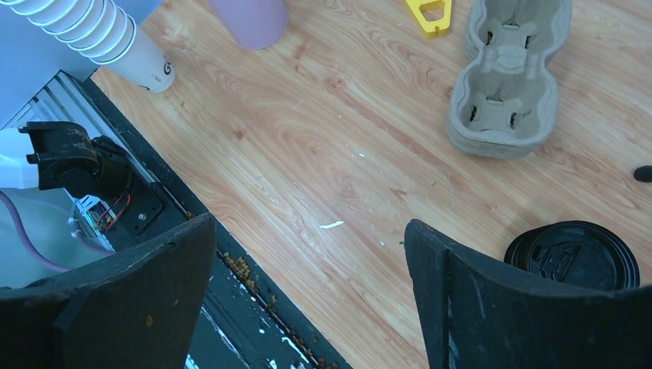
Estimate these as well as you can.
The distance from the fingertips to the black plastic lid located at 569,251 is 29.7 cm.
